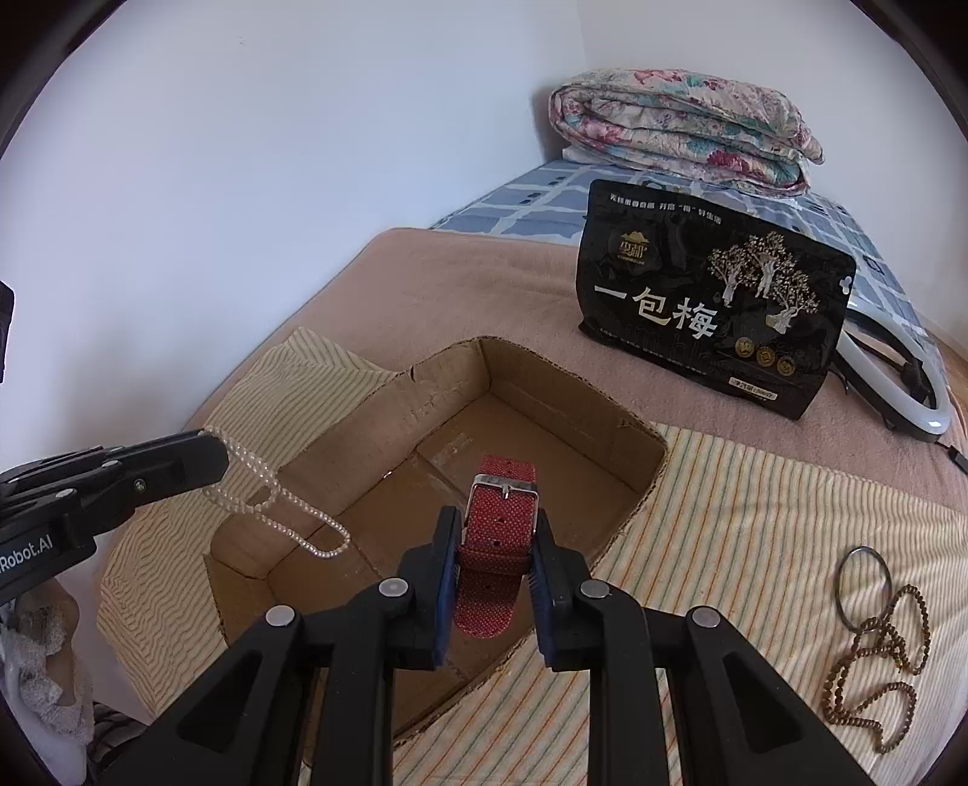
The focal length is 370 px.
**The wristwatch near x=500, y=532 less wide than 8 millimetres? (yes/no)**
no

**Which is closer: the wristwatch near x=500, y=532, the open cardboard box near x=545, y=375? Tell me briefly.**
The wristwatch.

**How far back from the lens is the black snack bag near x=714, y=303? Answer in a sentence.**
I'd say 249 millimetres.

